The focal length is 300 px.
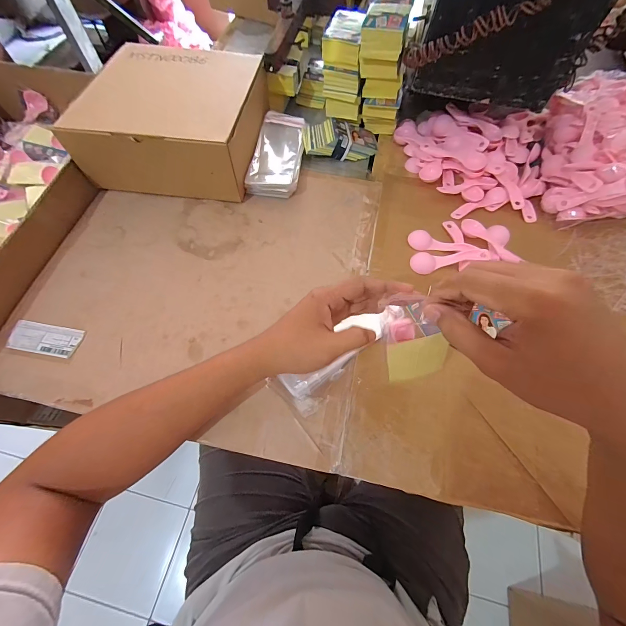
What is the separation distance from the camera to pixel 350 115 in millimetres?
556

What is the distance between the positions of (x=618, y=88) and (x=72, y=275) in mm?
893

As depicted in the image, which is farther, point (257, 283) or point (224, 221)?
point (224, 221)

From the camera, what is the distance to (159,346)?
38.9cm

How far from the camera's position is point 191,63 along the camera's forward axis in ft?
1.690

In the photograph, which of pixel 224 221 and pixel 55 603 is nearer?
pixel 55 603

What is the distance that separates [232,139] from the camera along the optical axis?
420 mm

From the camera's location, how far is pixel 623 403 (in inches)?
6.65

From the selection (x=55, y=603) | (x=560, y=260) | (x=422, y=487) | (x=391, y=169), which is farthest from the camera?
(x=391, y=169)

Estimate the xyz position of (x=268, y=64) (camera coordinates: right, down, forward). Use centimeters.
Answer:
(-7.9, -43.5, 52.4)

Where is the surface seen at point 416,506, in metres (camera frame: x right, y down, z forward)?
(0.179, 0.335, 0.518)

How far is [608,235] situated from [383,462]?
0.509 metres

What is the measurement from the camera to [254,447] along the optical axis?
34.4cm

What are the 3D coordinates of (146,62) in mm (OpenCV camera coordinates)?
(-277, -417, 498)

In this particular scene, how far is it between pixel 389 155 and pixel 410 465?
52.7cm

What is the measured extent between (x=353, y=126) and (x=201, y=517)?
75.8 cm

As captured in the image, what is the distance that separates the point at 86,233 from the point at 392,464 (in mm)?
547

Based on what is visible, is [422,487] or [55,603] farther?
[422,487]

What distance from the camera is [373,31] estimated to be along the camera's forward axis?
0.431 m

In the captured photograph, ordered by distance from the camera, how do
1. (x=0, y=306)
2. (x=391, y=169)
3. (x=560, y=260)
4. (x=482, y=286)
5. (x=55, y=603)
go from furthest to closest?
1. (x=391, y=169)
2. (x=560, y=260)
3. (x=0, y=306)
4. (x=55, y=603)
5. (x=482, y=286)

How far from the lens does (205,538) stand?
0.493 meters

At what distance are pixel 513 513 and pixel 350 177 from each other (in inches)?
21.03

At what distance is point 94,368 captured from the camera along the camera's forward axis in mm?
379
